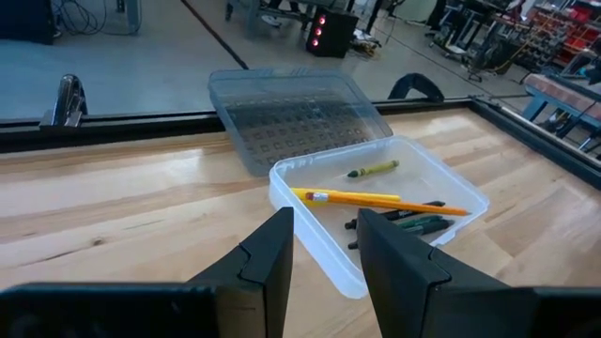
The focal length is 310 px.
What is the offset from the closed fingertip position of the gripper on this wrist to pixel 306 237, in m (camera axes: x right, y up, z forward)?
(-0.007, -0.034, 0.138)

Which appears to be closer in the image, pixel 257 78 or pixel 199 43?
pixel 257 78

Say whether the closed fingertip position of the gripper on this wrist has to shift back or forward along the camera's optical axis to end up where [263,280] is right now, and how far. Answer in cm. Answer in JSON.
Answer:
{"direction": "back", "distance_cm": 4.8}

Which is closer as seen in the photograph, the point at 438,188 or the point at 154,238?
the point at 154,238

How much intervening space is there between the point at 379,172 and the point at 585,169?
456mm

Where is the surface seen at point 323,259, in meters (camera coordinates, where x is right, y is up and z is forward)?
(0.016, -0.068, 0.236)

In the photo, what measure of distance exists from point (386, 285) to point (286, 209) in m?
0.04

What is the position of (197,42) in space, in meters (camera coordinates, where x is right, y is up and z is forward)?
(-0.981, 1.209, 2.837)

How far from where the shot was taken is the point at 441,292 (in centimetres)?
5.6

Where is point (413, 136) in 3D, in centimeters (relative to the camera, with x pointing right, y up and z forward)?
(17.9, 5.7, 48.9)

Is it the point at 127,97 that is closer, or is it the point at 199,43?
the point at 127,97

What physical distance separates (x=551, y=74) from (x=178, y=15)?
3380 millimetres

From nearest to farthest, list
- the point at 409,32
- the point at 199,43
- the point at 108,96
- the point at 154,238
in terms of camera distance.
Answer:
the point at 154,238 → the point at 108,96 → the point at 199,43 → the point at 409,32

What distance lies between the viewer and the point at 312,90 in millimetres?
426

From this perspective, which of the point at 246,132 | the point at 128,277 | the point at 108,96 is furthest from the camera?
the point at 108,96

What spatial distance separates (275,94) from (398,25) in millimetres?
5501

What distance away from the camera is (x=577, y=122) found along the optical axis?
135.0 cm

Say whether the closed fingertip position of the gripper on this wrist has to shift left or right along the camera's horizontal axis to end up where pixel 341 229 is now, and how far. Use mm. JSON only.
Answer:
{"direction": "right", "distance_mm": 26}

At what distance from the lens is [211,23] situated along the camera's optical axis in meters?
3.36

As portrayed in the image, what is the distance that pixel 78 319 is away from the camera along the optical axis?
0.04 meters

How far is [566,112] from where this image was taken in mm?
1284

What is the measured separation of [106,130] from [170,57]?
249.7 centimetres

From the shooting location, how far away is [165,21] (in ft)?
10.03

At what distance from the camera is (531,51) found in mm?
4517

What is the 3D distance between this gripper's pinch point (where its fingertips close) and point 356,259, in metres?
0.16

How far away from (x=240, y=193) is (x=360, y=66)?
3370 mm

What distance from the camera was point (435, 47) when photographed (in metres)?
5.00
